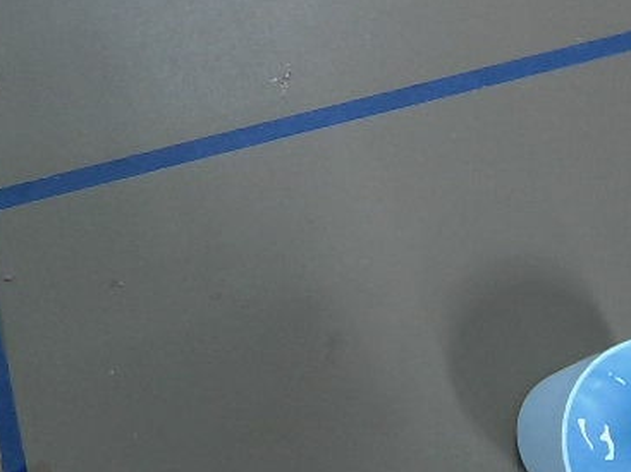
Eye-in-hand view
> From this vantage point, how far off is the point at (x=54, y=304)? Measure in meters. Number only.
0.358
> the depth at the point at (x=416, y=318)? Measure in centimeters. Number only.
36.9
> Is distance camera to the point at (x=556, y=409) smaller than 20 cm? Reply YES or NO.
NO
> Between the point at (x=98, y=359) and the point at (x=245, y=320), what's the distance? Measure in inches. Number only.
2.7
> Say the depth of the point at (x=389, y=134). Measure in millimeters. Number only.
385
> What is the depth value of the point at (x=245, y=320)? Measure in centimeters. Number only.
36.3
